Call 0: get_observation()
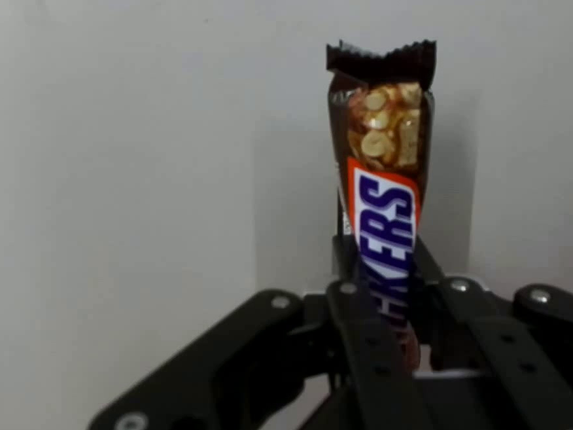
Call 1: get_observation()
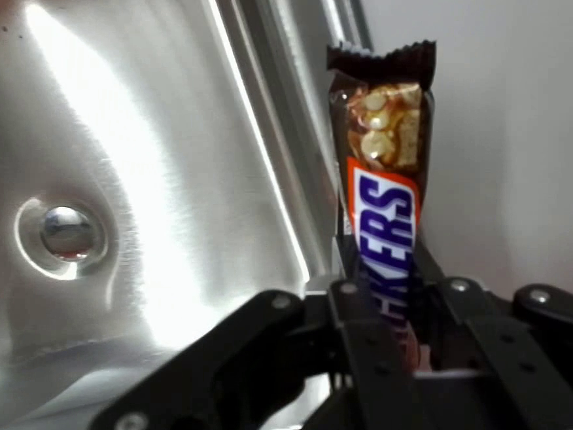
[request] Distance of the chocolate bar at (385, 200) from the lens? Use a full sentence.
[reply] Looking through the camera, the chocolate bar at (385, 200) is about 139 mm away.
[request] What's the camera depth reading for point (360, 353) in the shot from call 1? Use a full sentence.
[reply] The range from the camera to point (360, 353) in the shot from call 1 is 91 mm.
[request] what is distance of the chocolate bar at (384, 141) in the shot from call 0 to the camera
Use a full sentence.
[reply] The picture puts the chocolate bar at (384, 141) in the shot from call 0 at a depth of 134 mm.
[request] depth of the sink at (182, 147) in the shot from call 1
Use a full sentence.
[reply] The sink at (182, 147) in the shot from call 1 is at a depth of 322 mm.
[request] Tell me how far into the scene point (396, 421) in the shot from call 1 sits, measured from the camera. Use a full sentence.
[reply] Point (396, 421) in the shot from call 1 lies at roughly 74 mm from the camera.
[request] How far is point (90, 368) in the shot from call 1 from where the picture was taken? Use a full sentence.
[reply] The distance from the camera to point (90, 368) in the shot from call 1 is 375 mm.
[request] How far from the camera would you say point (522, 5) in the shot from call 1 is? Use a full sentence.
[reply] From where the picture was taken, point (522, 5) in the shot from call 1 is about 188 mm away.
